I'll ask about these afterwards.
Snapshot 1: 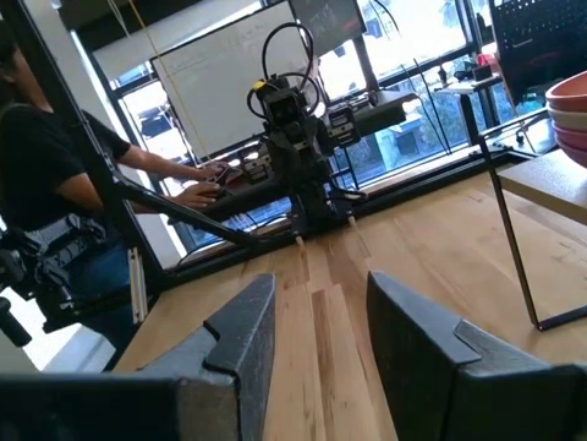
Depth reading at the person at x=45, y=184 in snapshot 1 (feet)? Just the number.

3.0

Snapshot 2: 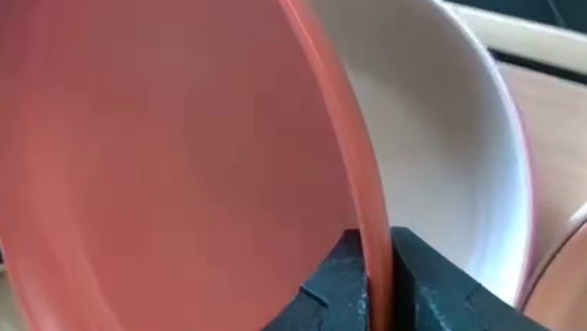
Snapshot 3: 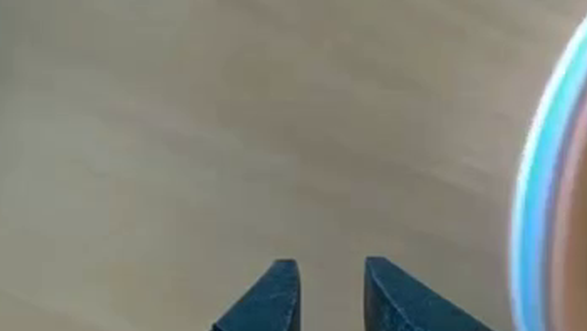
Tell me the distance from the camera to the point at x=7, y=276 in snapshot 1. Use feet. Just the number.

2.5

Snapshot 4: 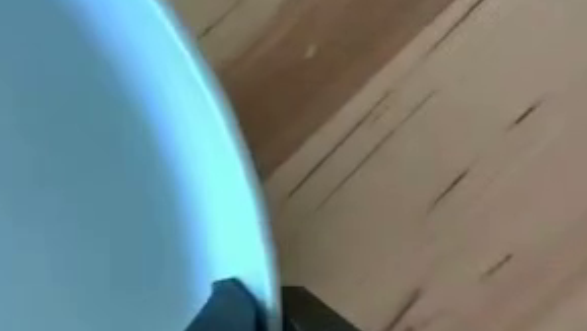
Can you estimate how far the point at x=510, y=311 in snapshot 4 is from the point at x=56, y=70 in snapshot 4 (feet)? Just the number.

0.3

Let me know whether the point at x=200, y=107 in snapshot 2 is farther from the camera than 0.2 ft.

yes

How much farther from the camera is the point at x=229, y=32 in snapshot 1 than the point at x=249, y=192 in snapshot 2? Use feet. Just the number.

9.1

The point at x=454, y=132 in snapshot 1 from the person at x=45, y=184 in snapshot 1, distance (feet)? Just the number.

10.4

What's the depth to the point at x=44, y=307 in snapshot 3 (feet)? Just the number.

0.5

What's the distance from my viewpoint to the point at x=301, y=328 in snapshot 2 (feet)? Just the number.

0.2

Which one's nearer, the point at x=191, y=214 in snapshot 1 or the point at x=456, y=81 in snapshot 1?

point at x=191, y=214 in snapshot 1

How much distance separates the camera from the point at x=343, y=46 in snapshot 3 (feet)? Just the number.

0.5

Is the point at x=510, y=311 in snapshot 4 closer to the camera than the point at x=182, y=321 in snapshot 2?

yes

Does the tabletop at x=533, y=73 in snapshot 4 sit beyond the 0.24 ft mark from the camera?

yes

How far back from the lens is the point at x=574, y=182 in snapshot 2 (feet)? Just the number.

0.6

